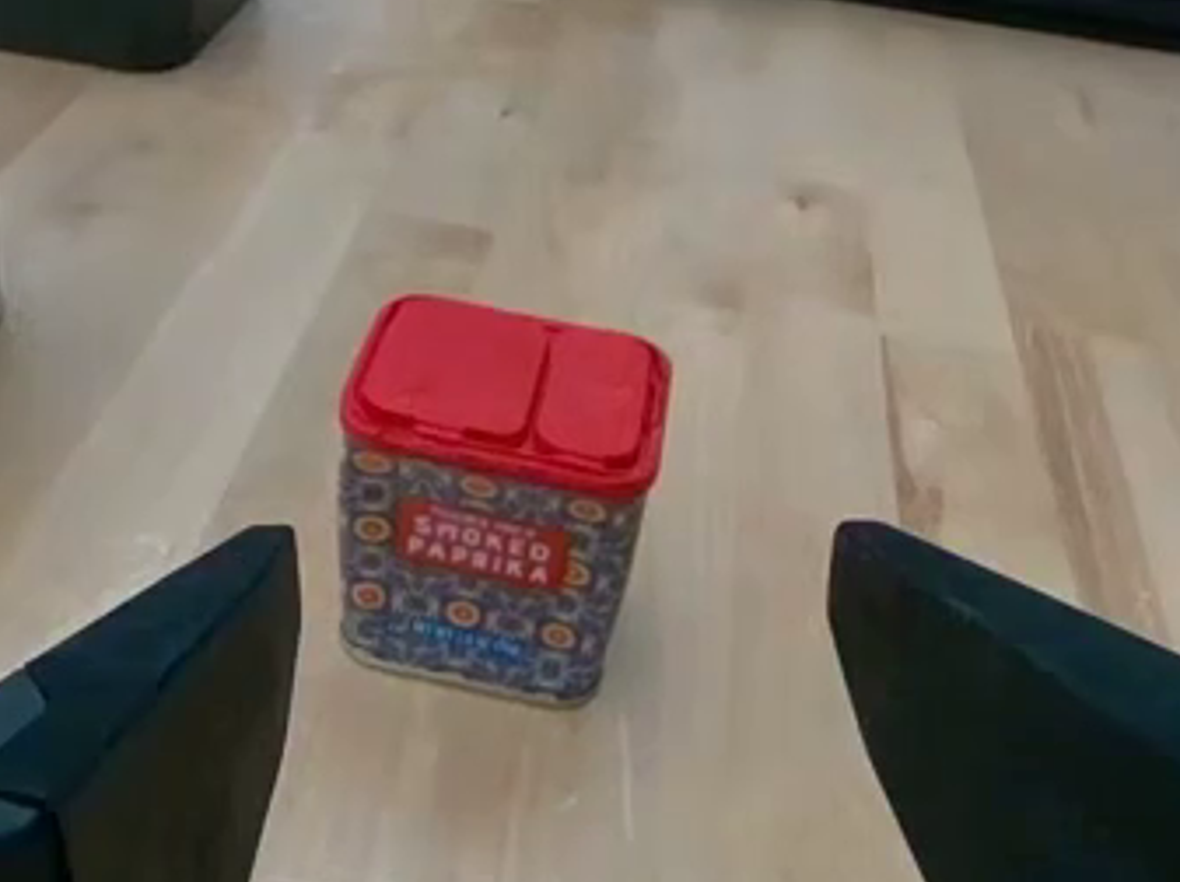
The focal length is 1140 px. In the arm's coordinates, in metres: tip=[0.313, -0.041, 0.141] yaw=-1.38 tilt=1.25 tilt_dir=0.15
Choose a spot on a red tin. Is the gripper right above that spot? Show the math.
Red tin: pixel (502, 491)
Going straight down, the gripper lands: below the picture
Error right in the picture ≈ 0.009 m
Error up in the picture ≈ 0.092 m
Picture right, in the arm's axes = (cos(yaw), sin(yaw)) = (cos(-1.38), sin(-1.38)) = (0.190, -0.982)
Picture up, in the arm's axes = (-sin(yaw), cos(yaw)) = (0.982, 0.190)
Move = error right * picture right + error up * picture up = 0.009 * (0.190, -0.982) + 0.092 * (0.982, 0.190) = (0.092, 0.009) m
Target = tip + move = (0.313, -0.041) + (0.092, 0.009) = (0.405, -0.032) m
Distance to move = sqrt(0.092^2 + 0.009^2) = 0.092 m
Lined up (within 0.02 m)? 0.092 >= 0.02, so no
